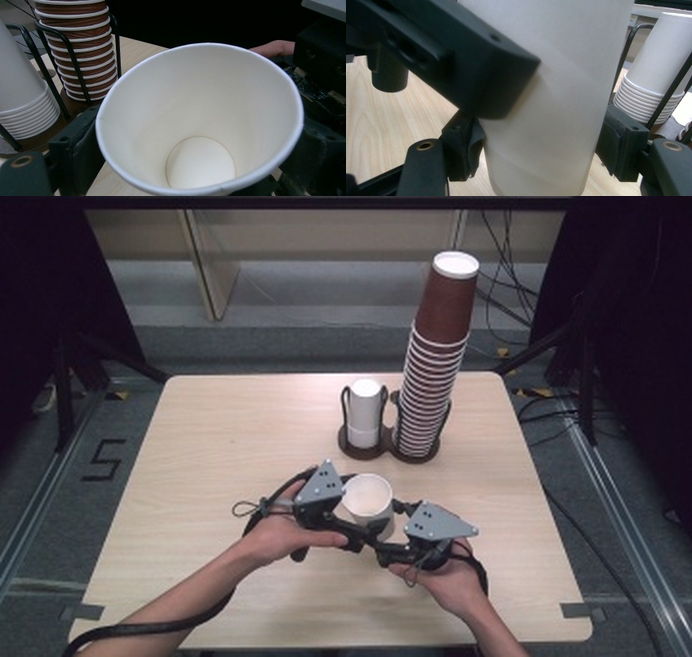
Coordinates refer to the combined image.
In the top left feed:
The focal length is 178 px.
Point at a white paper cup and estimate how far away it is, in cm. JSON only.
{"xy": [200, 119], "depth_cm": 11.3}
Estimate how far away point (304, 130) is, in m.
0.062
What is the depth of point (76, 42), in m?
0.223
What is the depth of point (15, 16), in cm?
120.0
